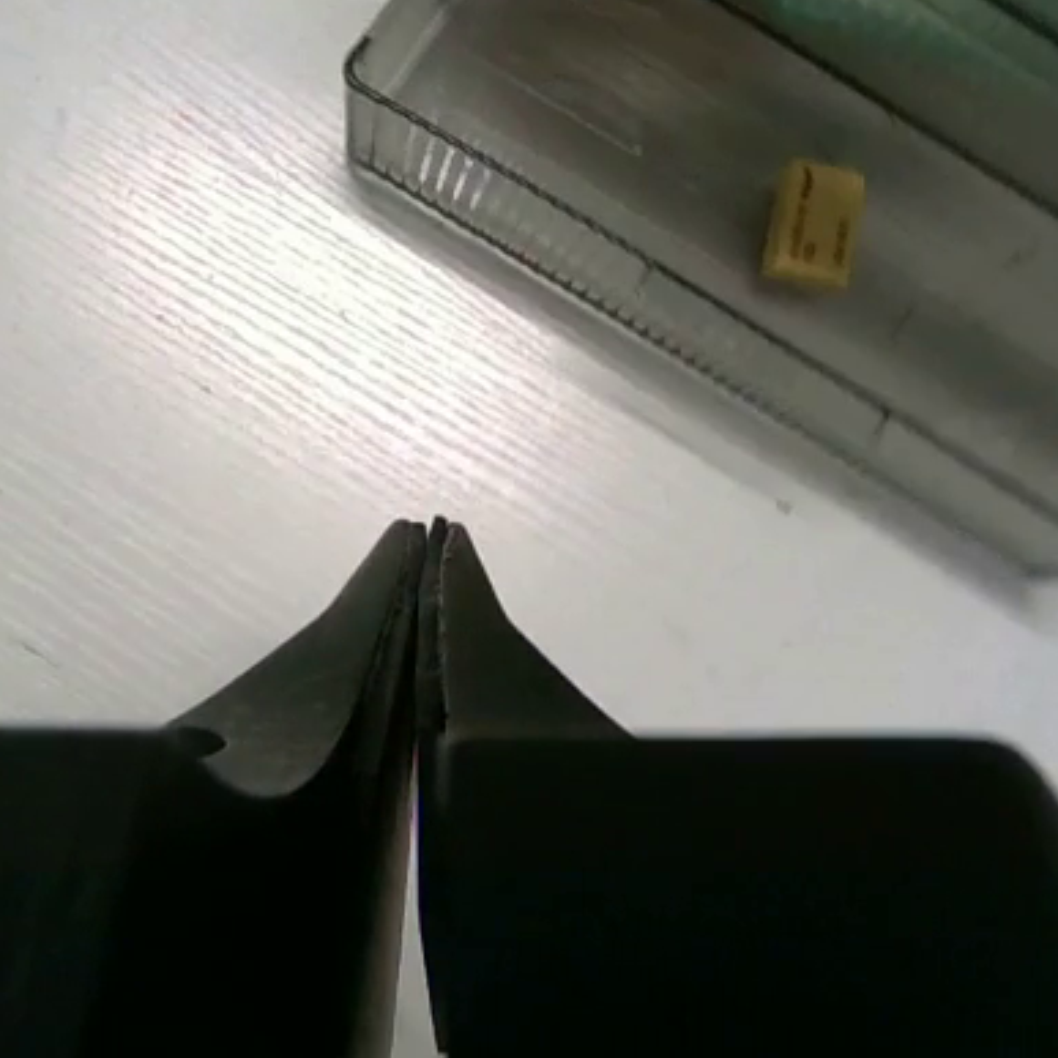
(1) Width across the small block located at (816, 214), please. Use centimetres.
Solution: 2.4 cm.
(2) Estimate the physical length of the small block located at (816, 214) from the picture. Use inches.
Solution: 1.3 in.
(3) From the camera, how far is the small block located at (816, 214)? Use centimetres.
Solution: 30.3 cm.
